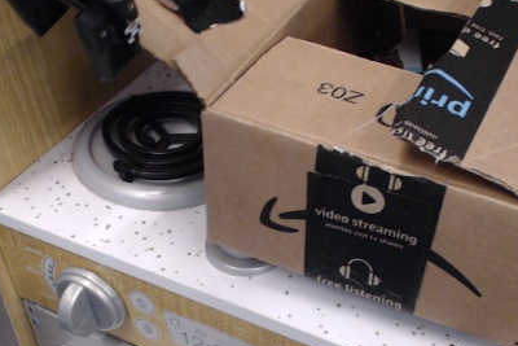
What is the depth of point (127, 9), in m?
0.359
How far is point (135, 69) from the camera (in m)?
0.418
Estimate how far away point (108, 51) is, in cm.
37.8
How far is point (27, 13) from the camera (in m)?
0.418
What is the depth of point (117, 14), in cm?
35.8
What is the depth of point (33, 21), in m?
0.425
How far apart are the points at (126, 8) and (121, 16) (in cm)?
0.5
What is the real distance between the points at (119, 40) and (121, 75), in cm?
2.4
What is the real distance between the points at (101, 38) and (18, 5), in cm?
7.1
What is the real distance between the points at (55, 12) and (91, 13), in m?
0.065
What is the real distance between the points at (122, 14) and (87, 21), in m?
0.041
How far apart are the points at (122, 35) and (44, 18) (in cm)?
8.2
